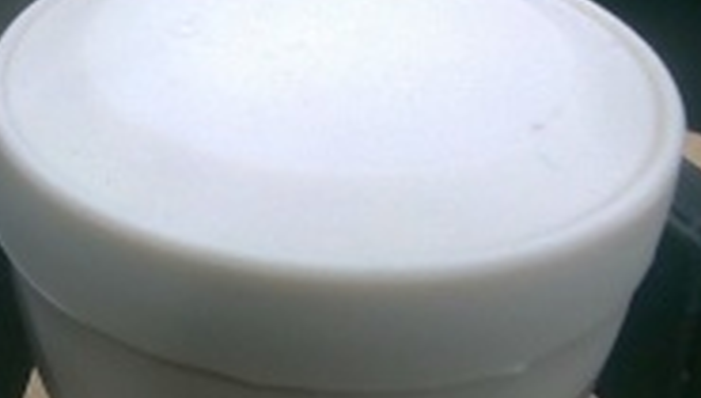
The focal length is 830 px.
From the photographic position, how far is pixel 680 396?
8.6 cm

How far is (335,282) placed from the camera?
54 mm

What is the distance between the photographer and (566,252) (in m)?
0.059

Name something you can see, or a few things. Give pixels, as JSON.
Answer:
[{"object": "jar", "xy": [335, 252]}]

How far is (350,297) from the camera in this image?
0.055 m

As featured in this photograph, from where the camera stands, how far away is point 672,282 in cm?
8.5
